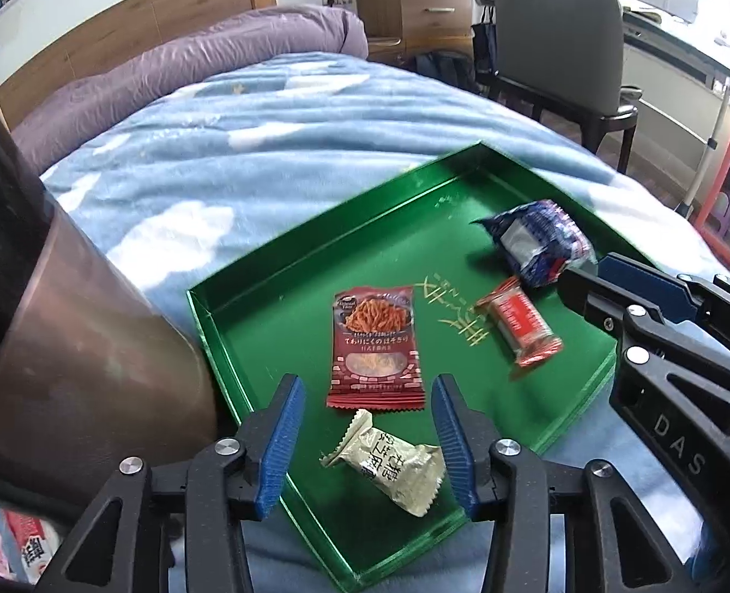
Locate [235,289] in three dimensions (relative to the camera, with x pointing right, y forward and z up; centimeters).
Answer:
(-10.0, 24.5, 0.5)

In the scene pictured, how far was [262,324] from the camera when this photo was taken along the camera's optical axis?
0.766 ft

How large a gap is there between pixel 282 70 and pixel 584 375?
2.832ft

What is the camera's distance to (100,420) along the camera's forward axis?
90 millimetres

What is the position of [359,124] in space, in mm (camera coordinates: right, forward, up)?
(-8, 382, 216)

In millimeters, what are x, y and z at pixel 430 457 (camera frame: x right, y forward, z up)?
(35, 160, -84)

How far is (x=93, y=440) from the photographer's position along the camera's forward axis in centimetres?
8.7

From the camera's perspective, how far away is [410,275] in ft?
0.81

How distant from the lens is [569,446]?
0.506 ft

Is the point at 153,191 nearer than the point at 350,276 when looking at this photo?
No

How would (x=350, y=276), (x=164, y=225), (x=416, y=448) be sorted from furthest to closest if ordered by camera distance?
(x=164, y=225), (x=350, y=276), (x=416, y=448)

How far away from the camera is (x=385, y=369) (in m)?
0.20

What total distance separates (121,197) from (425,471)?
1.640ft

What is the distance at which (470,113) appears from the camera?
400 millimetres

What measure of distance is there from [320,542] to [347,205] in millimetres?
231

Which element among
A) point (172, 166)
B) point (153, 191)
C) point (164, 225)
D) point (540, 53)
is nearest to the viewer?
point (164, 225)

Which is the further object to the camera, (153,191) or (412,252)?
(153,191)

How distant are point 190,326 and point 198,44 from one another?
1028mm

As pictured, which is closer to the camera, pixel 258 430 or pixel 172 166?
pixel 258 430

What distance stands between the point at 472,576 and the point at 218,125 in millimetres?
632

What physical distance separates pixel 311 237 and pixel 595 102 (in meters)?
0.90

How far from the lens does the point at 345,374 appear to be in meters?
0.19

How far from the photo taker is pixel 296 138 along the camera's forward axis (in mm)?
385
